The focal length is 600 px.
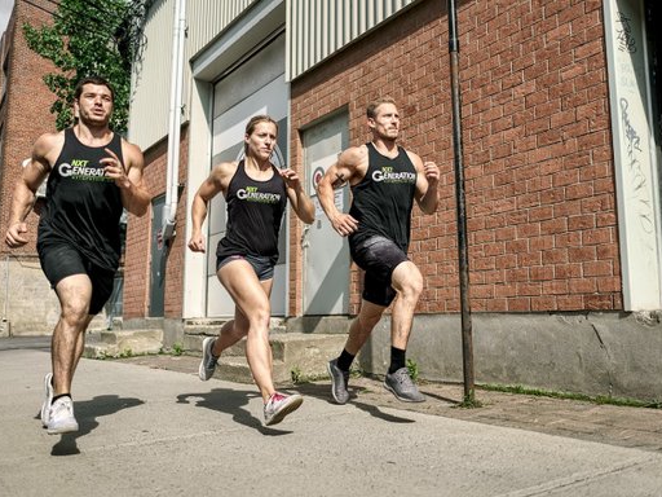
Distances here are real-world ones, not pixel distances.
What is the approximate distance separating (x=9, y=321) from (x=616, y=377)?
2732 centimetres

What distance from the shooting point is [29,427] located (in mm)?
3869

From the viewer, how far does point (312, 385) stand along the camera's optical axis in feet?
18.7

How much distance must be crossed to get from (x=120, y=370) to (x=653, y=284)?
5.94m

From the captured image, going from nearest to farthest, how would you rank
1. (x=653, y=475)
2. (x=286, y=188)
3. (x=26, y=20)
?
(x=653, y=475)
(x=286, y=188)
(x=26, y=20)

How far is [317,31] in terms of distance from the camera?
309 inches

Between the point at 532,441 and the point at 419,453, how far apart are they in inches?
24.3

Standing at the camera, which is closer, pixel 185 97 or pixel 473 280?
pixel 473 280

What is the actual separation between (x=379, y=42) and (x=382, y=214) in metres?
3.44

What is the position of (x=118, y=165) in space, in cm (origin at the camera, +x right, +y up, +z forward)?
(-124, 49, 355)

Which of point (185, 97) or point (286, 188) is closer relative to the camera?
point (286, 188)

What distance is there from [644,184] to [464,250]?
150 cm

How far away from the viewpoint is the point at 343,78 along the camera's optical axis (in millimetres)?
7400

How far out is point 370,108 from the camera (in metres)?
4.32

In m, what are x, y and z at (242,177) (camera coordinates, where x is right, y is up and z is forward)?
(-0.61, 0.49, 4.17)

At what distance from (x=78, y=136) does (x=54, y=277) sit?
2.95 ft

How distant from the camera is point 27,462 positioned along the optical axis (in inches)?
116

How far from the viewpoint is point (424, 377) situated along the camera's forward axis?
18.7 feet

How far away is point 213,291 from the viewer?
34.7 ft

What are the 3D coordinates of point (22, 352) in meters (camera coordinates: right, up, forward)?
(-6.01, -2.03, 11.97)

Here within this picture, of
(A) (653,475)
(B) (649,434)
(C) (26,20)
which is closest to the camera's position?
(A) (653,475)

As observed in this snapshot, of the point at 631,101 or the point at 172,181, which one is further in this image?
the point at 172,181

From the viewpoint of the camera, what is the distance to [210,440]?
329 cm
